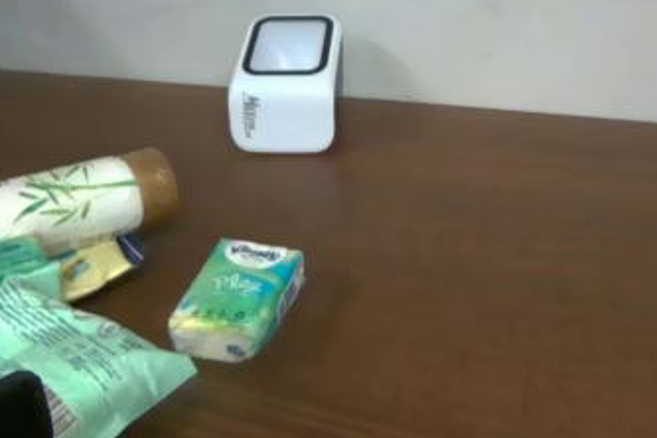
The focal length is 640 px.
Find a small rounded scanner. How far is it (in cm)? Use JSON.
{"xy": [289, 73], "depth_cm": 54.0}
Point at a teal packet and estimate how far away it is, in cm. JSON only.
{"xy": [16, 332], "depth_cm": 30.1}
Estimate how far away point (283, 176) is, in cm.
51.8
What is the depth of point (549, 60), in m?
0.58
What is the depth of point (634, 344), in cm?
34.4
